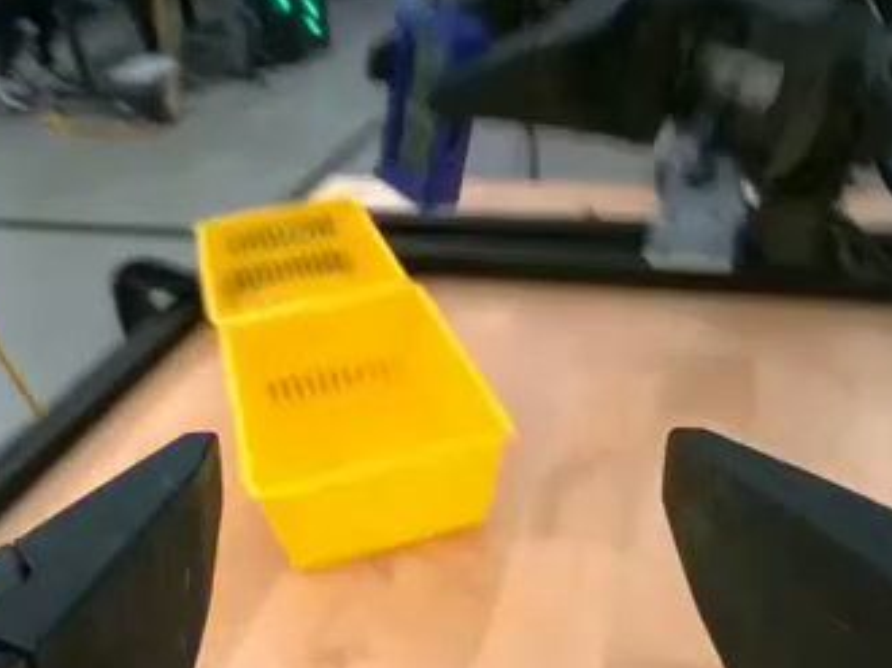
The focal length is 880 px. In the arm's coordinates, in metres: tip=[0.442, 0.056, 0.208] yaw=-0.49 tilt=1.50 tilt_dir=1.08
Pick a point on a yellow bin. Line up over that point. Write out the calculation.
Yellow bin: pixel (339, 396)
Where the gripper would land: below the image
Error right in the image ≈ -0.041 m
Error up in the image ≈ 0.341 m
Image right, in the arm's axes = (cos(yaw), sin(yaw)) = (cos(-0.49), sin(-0.49)) = (0.882, -0.471)
Image up, in the arm's axes = (-sin(yaw), cos(yaw)) = (0.471, 0.882)
Move = error right * image right + error up * image up = -0.041 * (0.882, -0.471) + 0.341 * (0.471, 0.882) = (0.124, 0.320) m
Target = tip + move = (0.442, 0.056) + (0.124, 0.320) = (0.566, 0.376) m
Distance to move = sqrt(0.124^2 + 0.320^2) = 0.343 m
Lined up already (within 0.02 m)? 0.343 >= 0.02, so no
